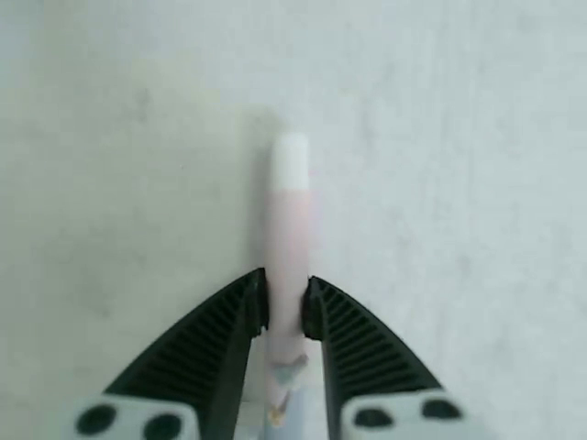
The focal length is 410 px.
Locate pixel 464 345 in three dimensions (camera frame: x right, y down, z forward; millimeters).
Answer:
(60, 46, 154)

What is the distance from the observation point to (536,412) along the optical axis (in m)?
0.158

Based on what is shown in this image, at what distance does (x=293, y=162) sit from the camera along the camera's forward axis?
0.447 feet

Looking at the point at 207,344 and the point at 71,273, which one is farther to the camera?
the point at 71,273

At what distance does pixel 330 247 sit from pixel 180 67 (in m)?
0.080

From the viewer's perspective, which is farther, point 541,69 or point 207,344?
point 541,69

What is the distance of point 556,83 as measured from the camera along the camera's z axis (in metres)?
0.136

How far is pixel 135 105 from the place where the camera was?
0.460ft

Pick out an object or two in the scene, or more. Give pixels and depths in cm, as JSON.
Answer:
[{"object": "pale pink pen", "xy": [290, 201], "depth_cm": 13.3}]

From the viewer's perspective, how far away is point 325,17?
13.4 centimetres

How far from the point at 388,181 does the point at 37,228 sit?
126mm

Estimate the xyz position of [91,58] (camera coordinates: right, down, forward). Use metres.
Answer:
(-0.070, -0.054, 0.138)

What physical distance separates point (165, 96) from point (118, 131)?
0.020m

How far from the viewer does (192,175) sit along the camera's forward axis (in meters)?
0.144

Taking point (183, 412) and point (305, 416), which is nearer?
point (183, 412)

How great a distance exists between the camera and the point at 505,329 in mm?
152

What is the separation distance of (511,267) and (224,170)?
0.107 meters

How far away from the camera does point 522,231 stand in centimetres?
14.5
